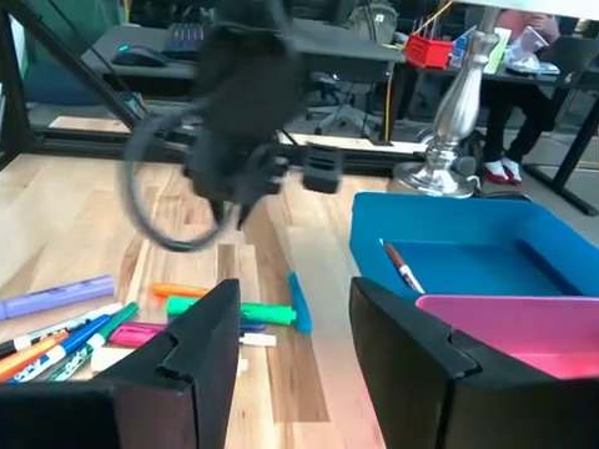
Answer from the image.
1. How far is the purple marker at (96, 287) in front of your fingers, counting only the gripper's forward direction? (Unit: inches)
Approx. 9.5 inches
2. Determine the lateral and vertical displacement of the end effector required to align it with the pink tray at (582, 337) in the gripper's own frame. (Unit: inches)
Right by 11.5 inches; down by 7.0 inches
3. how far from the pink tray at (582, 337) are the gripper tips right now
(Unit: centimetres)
Approx. 40.8 centimetres
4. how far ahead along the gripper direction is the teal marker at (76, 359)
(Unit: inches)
Approx. 6.5 inches
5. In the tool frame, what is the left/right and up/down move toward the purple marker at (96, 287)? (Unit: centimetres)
Left by 16.8 centimetres; down by 13.6 centimetres
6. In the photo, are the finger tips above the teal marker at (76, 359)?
Yes
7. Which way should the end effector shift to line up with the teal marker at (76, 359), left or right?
Left
